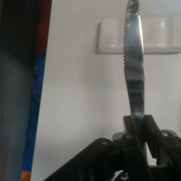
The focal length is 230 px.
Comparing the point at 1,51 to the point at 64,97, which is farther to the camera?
the point at 1,51

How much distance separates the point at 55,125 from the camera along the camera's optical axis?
1.023 ft

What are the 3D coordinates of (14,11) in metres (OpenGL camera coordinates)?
(-0.159, 0.166, -0.490)

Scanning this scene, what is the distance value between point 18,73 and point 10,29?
10.0cm

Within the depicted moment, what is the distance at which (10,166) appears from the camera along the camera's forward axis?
1.796 feet

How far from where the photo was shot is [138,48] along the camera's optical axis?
0.163m

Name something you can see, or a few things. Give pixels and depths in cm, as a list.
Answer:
- serrated knife (133, 67): 16.8 cm

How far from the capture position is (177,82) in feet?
0.918

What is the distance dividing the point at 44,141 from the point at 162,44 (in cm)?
19.9

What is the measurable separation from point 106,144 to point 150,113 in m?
0.169

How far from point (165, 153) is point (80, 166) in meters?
0.043

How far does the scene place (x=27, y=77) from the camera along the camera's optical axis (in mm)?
569

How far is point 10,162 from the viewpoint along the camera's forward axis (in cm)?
54.8

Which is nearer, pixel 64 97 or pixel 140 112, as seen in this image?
pixel 140 112

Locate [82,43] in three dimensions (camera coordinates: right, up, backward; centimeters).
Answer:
(-1.1, 6.4, -30.9)

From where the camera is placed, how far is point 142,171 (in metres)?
0.097

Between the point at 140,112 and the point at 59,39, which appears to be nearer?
the point at 140,112

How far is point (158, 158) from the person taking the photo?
133mm
